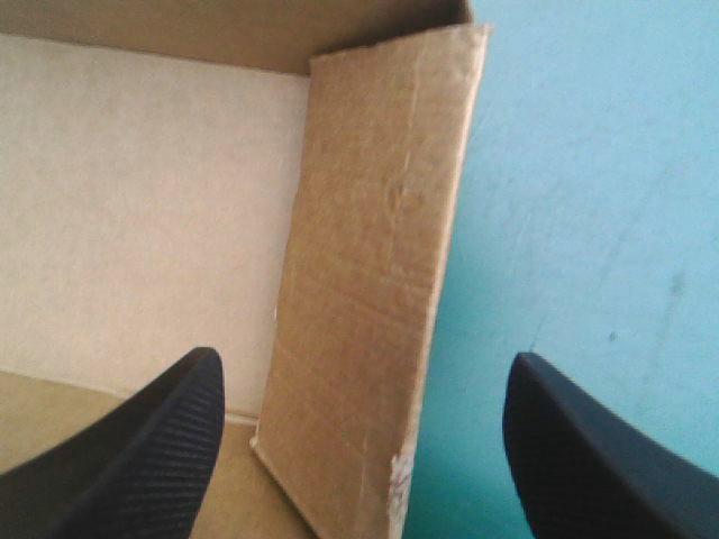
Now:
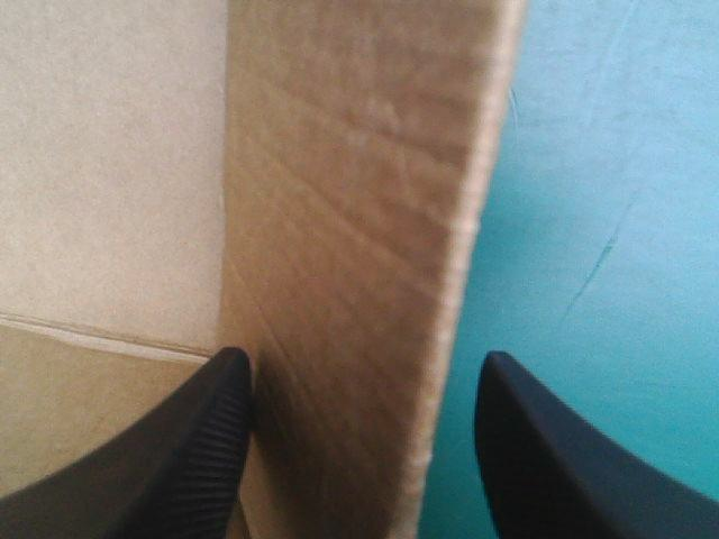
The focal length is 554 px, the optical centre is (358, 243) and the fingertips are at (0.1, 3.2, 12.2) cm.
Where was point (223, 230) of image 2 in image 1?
[275, 332]
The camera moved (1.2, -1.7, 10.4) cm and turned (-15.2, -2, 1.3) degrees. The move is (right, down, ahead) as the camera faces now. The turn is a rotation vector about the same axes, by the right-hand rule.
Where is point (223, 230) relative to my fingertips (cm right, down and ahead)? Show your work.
Match in image 1: (275, 332)
Lens distortion: small
Corrected for the turn = (275, 332) rotated by (15.2, 2, -1.3) degrees = (296, 186)
Parallax in x = 296 − 223 = 73 px
Pixels from centre = 296 − 358 = -62 px
Depth = (focal length × move right − pixels from centre × move ahead) ÷ parallax = (554 × 1.2 − (-62) × 10.4) ÷ 73 = (664.8 − (-644.8)) ÷ 73 = 1309.6 ÷ 73 = 17.9 cm
Right of the camera = (x − centre x) × depth ÷ focal length = (223 − 358) × 17.9 ÷ 554 = -4.4 cm
Down from the camera = (y − centre y) × depth ÷ focal length = (230 − 243) × 17.9 ÷ 554 = -0.4 cm
Offset = (right, down, depth) − fingertips = (-4.4, -0.4, 17.9) − (0.1, 3.2, 12.2) = (-4.5, -3.6, 5.7) cm
Would closing now pinch that exact spot? no
